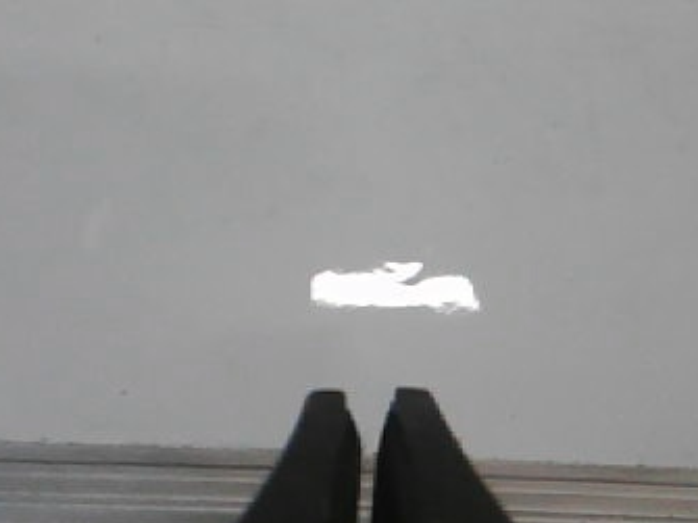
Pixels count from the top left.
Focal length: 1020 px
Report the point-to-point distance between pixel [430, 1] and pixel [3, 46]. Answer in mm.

About 68mm.

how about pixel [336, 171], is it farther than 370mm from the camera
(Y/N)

N

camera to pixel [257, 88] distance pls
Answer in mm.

I'd estimate 162mm.

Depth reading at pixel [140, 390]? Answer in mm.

Looks like 157mm.

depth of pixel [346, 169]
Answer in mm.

Somewhere near 166mm.

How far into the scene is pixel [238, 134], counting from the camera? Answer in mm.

The camera is 162mm from pixel [238, 134].

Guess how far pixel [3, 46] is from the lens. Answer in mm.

Around 159mm.

